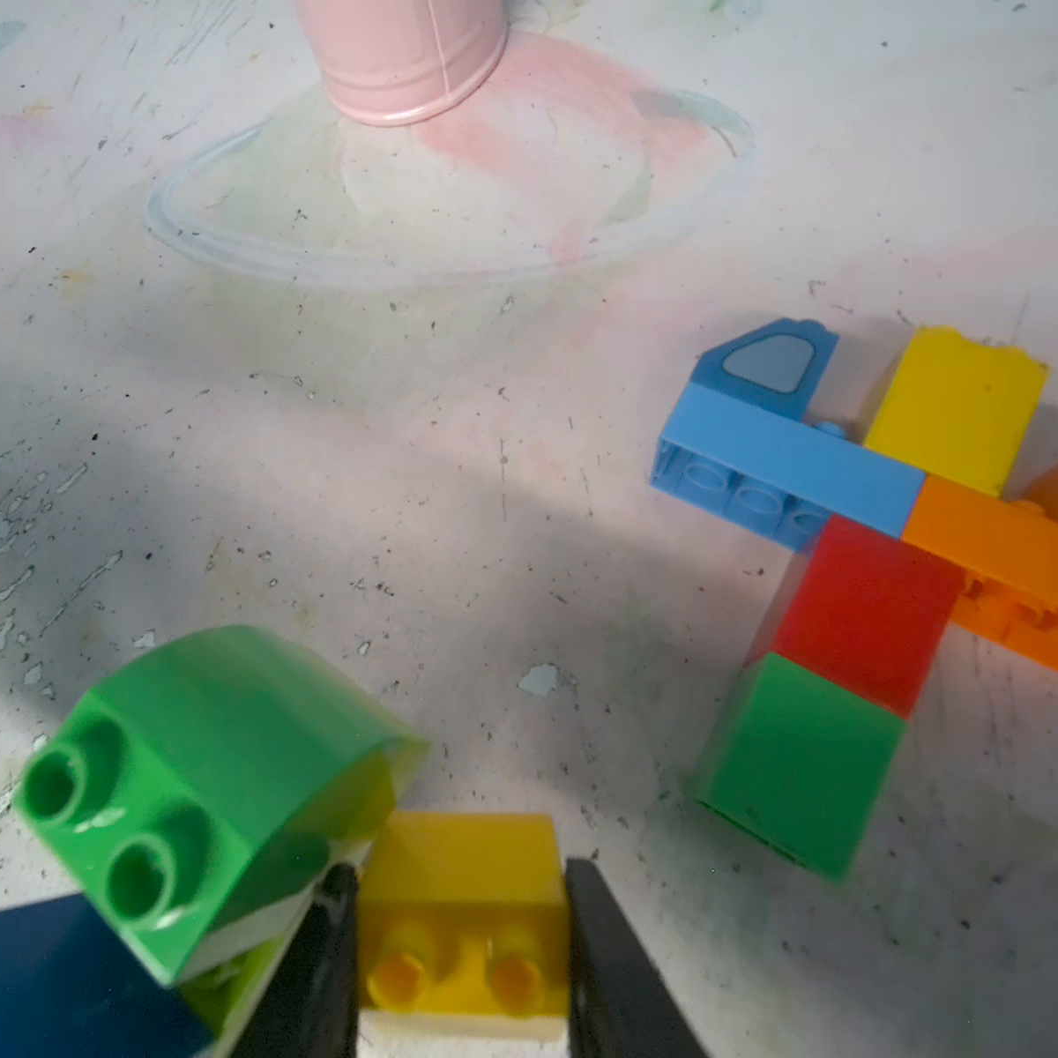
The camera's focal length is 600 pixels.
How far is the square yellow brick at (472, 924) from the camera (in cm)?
8.2
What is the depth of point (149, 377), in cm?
26.9
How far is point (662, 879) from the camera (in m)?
0.167
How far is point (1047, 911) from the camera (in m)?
0.148
